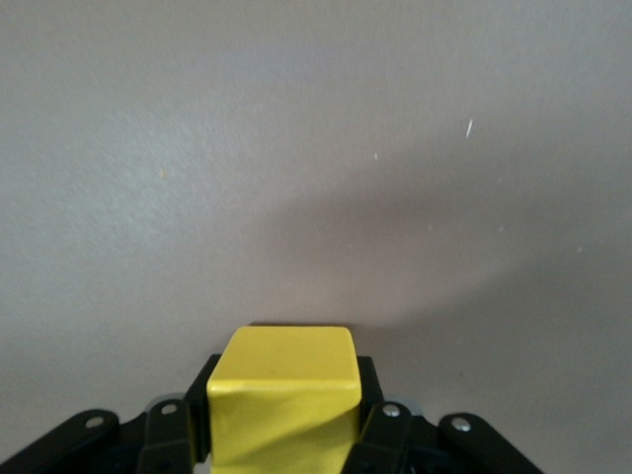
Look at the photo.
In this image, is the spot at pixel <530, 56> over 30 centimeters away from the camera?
no
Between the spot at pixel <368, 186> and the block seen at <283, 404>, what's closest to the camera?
the block seen at <283, 404>
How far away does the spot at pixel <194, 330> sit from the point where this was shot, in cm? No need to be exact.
around 17 centimeters
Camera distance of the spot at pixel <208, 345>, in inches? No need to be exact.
around 7 inches
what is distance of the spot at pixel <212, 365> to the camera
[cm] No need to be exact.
around 14 centimeters
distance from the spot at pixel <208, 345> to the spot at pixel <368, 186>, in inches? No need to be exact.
around 4 inches
